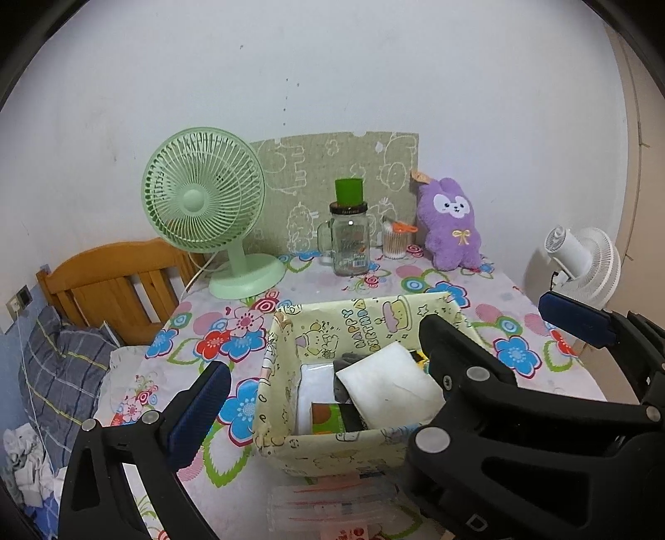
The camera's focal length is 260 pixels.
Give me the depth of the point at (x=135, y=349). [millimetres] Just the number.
463
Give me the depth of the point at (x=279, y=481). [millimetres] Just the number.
193
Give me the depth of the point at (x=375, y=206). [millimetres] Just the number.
581
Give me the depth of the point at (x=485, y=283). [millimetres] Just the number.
453
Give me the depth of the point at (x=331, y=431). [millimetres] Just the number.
201
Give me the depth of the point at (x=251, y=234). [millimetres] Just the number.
597
